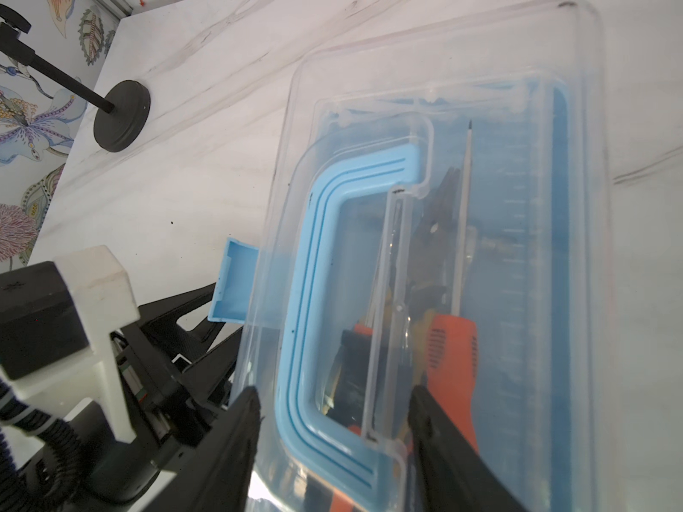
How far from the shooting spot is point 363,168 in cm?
13.2

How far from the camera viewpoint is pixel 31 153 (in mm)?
485

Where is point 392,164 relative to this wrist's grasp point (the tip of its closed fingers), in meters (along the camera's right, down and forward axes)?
(0.027, -0.085, 0.033)

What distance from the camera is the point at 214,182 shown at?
0.341 meters

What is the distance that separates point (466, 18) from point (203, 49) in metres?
0.357

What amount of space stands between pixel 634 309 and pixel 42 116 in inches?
32.54

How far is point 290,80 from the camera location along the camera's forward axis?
0.329 meters

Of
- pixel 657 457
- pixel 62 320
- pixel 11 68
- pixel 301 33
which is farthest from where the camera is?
pixel 11 68

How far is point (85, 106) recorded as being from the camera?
21.31 inches

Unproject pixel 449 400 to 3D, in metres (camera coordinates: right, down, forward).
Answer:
(0.045, 0.057, 0.126)

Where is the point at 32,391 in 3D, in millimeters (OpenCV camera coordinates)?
(-125, 51, 114)

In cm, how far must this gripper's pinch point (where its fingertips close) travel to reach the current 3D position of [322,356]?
3.1

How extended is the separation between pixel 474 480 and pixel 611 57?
0.294 m

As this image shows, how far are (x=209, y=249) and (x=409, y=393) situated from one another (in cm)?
27.4

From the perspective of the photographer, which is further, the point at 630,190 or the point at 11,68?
the point at 11,68

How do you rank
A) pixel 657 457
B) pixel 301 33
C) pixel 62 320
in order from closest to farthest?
pixel 62 320 < pixel 657 457 < pixel 301 33

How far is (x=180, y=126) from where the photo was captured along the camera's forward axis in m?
0.387

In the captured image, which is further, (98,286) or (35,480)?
(35,480)

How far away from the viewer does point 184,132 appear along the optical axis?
380mm

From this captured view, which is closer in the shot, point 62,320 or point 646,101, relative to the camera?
point 62,320

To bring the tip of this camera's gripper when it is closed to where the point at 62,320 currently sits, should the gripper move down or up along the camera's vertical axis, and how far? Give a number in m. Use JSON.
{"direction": "up", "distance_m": 0.022}

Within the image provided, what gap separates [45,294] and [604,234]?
30.0 cm

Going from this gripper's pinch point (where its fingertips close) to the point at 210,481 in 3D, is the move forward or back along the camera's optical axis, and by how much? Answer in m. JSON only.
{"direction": "back", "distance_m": 0.035}

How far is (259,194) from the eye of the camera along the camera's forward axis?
0.312 metres

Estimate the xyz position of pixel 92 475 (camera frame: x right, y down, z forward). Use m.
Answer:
(-0.129, 0.106, 0.150)

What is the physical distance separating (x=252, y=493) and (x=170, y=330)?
0.121 meters

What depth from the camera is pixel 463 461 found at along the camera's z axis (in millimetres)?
67
